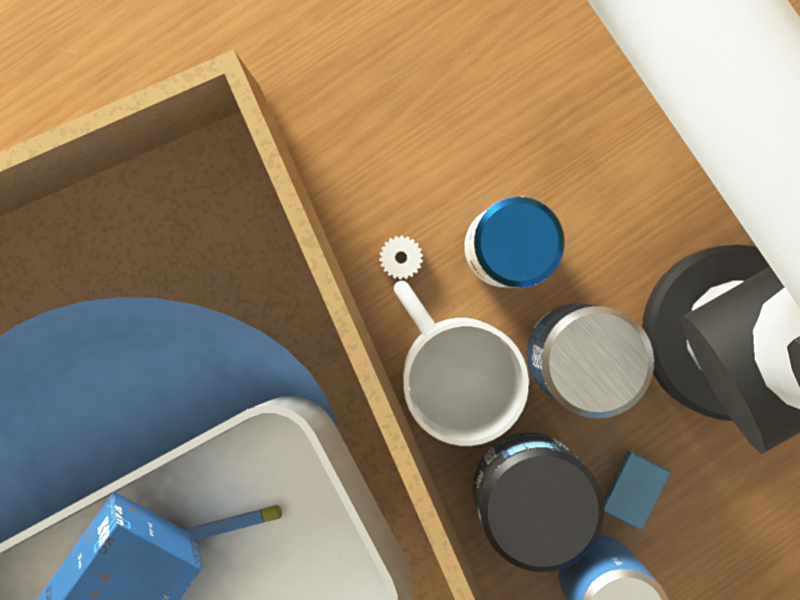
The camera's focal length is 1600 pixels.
**Question:** What's the range from the camera to the can at column 590, row 359?
**Answer:** About 938mm.

**Question:** Pixel column 89, row 310: more than 2000mm from the lens or not? Reply YES or NO.
**Answer:** NO

**Question:** Please verify whether the lens is less than 1600mm from the block at column 635, row 489. Reply YES or NO.
**Answer:** YES

**Question:** How far is pixel column 249, row 484 away from the block at column 635, row 489?
**Answer:** Around 265mm.

**Question:** In this picture, how far from the camera is pixel column 599, row 590?
**Answer:** Roughly 927mm.

**Question:** Please report the distance between the lens and the gear at column 410, row 253.
**Answer:** Looks like 1044mm.

